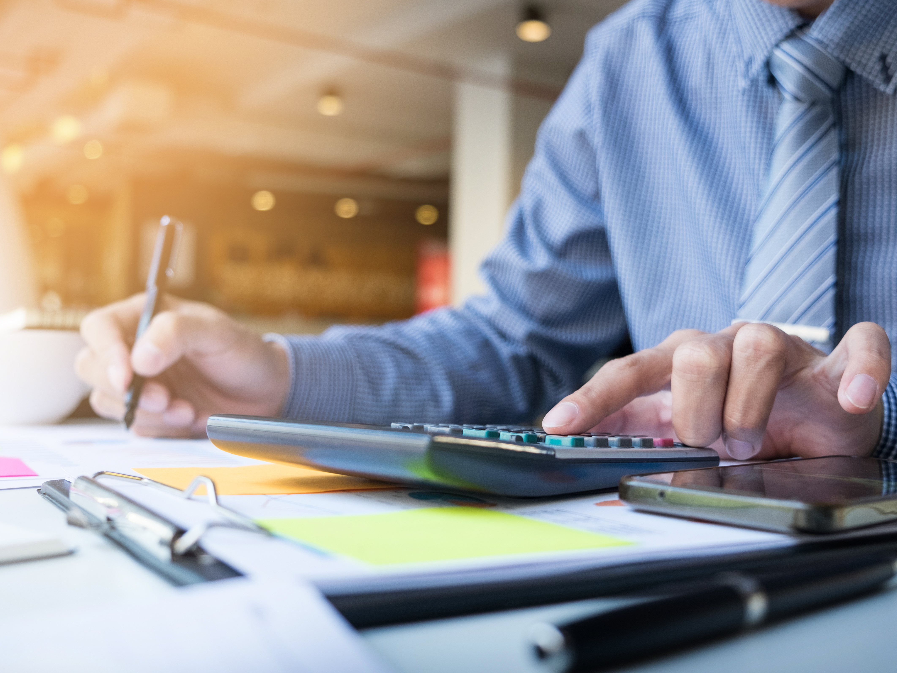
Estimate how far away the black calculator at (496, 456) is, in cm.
41.4
